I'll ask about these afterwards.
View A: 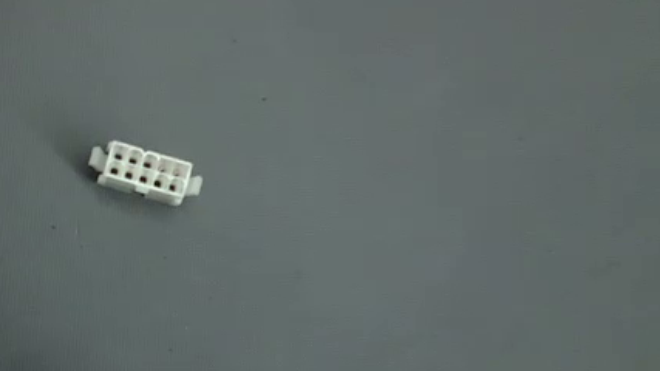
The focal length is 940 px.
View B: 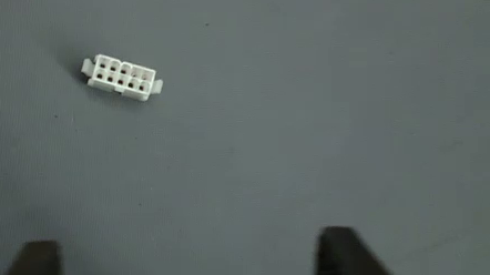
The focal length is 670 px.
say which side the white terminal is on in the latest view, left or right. Left.
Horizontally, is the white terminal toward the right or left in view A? Left.
